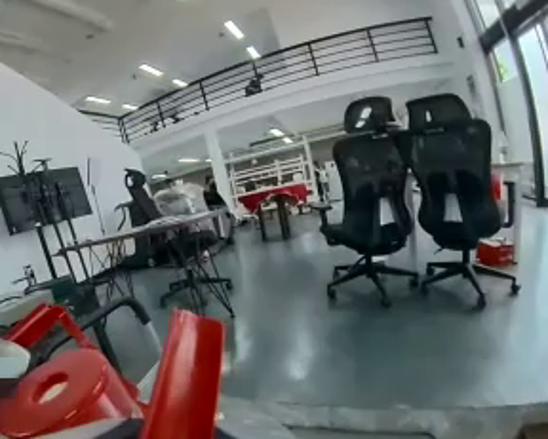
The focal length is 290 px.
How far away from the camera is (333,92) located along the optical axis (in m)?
6.115

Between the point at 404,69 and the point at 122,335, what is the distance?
22.063 feet

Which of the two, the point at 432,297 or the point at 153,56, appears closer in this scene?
the point at 432,297

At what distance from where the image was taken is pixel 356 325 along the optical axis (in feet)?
5.252

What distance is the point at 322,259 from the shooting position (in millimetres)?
2987

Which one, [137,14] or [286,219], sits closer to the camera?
[286,219]

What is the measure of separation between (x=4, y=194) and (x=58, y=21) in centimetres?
533.0

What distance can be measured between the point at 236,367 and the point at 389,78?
632.0 centimetres

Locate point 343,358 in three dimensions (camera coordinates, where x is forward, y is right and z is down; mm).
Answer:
(1305, 357, 629)

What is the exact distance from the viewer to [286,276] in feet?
8.586

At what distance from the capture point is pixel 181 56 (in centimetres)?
673.7

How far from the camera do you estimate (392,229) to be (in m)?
1.812

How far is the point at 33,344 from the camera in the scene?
0.129 m

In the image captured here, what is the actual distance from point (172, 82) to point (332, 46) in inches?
153.75

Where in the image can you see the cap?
(59, 392)

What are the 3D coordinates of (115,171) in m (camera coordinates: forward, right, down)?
(4.344, -2.562, -0.898)

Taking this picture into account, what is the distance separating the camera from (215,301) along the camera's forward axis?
221.8 centimetres

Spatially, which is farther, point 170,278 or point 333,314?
point 170,278
